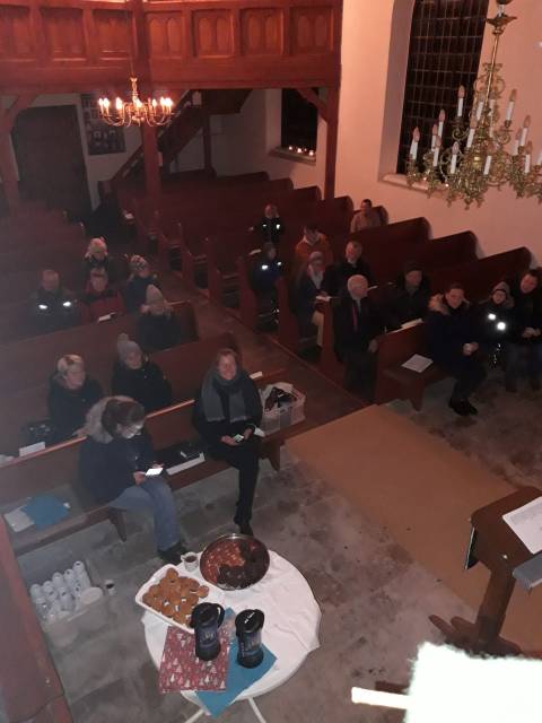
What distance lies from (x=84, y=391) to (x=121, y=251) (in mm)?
6926

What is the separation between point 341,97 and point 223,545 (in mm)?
9547

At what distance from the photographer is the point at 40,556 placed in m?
4.62

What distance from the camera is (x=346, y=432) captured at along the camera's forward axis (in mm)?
6051

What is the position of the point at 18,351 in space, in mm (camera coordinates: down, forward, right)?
(-90, 5508, -2375)

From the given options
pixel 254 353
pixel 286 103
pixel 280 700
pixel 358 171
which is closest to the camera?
pixel 280 700

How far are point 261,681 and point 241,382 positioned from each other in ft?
7.85

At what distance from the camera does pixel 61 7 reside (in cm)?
884

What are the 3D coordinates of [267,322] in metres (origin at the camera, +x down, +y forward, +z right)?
(-0.56, 8.34, -0.06)

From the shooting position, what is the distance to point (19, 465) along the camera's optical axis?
13.8 feet

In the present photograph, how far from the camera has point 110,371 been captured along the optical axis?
5.87m

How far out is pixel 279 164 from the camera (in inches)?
514

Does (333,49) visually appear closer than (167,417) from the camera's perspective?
No

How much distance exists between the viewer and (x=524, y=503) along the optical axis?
115 inches

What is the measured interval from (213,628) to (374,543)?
200 centimetres

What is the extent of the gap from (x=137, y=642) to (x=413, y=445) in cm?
320

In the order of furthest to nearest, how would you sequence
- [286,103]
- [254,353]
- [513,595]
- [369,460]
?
1. [286,103]
2. [254,353]
3. [369,460]
4. [513,595]

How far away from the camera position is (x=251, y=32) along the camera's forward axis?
9.95 m

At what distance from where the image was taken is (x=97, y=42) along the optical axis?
30.7ft

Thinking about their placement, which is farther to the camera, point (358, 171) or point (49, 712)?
point (358, 171)

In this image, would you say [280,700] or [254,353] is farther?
[254,353]

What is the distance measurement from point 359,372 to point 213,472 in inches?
94.7

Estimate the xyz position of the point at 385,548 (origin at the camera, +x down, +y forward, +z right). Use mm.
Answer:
(1476, 4621, 905)
